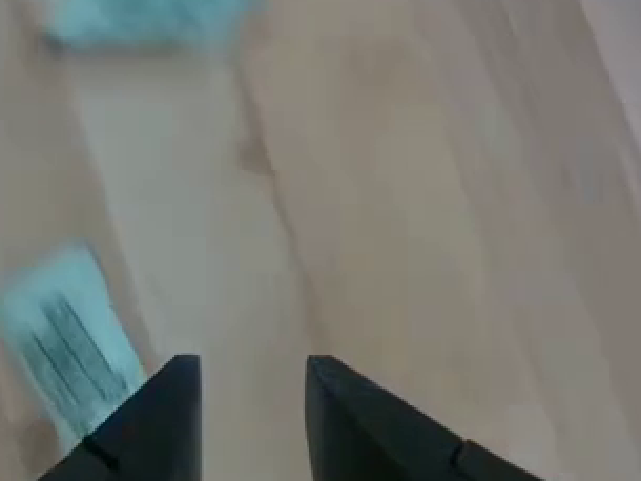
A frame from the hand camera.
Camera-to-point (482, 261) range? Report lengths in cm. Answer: ~18.4 centimetres
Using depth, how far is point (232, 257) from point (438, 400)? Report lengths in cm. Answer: ~6.4 centimetres
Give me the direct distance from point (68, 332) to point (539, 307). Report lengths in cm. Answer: ~12.2 centimetres
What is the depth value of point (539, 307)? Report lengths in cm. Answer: ~18.3 centimetres
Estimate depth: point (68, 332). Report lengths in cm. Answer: ~17.6 centimetres
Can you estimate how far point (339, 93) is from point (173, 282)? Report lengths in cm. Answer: ~6.7 centimetres
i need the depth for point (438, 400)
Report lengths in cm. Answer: ~17.9 centimetres
